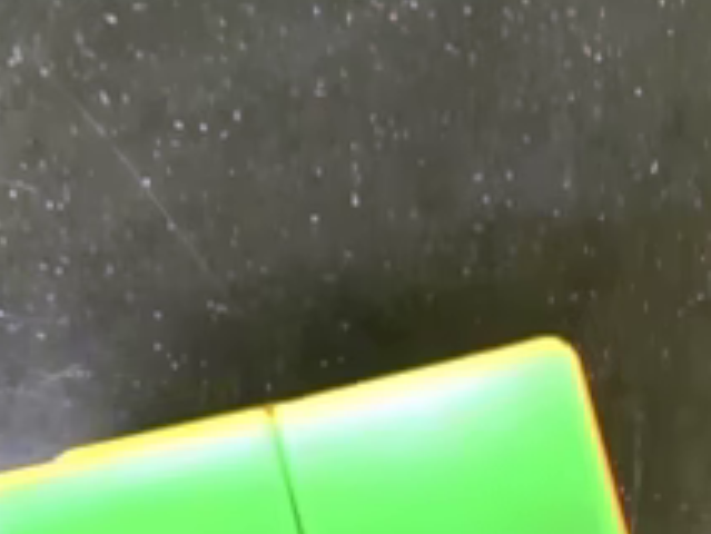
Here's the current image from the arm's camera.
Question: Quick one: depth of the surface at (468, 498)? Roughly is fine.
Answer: 8 cm

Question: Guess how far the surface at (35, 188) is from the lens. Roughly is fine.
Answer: 14 cm

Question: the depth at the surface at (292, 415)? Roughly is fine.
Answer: 9 cm

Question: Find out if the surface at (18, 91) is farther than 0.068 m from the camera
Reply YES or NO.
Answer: YES

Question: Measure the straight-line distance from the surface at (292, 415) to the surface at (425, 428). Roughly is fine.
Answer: 1 cm

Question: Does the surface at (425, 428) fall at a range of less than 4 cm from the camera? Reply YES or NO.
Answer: NO

